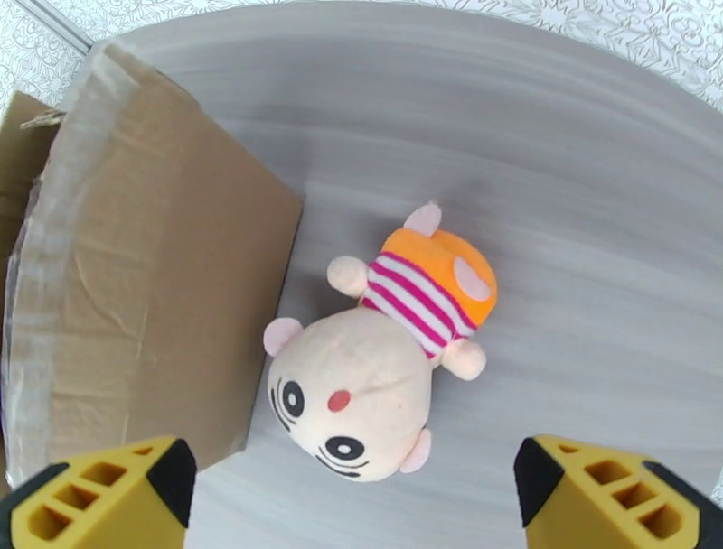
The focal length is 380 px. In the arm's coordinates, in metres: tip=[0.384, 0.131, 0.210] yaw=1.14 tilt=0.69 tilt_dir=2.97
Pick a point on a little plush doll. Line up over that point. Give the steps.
Little plush doll: pixel (350, 376)
Spot straight below the gripper: (406, 402)
Offset right in the picture ≈ -0.029 m
Offset up in the picture ≈ 0.016 m
Picture right, in the arm's axes = (cos(yaw), sin(yaw)) = (cos(1.14), sin(1.14)) = (0.418, 0.909)
Picture up, in the arm's axes = (-sin(yaw), cos(yaw)) = (-0.909, 0.418)
Move = offset right × picture right + offset up × picture up = -0.029 × (0.418, 0.909) + 0.016 × (-0.909, 0.418) = (-0.027, -0.020) m
Goal = tip + move = (0.384, 0.131) + (-0.027, -0.020) = (0.357, 0.111) m
Length of the move = √((-0.027)² + (-0.020)²) = 0.034 m
Lined up before moving (within 0.02 m)? 0.034 ≥ 0.02, so no
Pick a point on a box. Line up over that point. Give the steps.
Box: pixel (149, 260)
Spot straight below the gripper: (406, 402)
Offset right in the picture ≈ -0.113 m
Offset up in the picture ≈ 0.070 m
Picture right, in the arm's axes = (cos(yaw), sin(yaw)) = (cos(1.14), sin(1.14)) = (0.418, 0.909)
Picture up, in the arm's axes = (-sin(yaw), cos(yaw)) = (-0.909, 0.418)
Move = offset right × picture right + offset up × picture up = -0.113 × (0.418, 0.909) + 0.070 × (-0.909, 0.418) = (-0.111, -0.073) m
Goal = tip + move = (0.384, 0.131) + (-0.111, -0.073) = (0.273, 0.058) m
Length of the move = √((-0.111)² + (-0.073)²) = 0.133 m
Lined up before moving (within 0.02 m)? 0.133 ≥ 0.02, so no
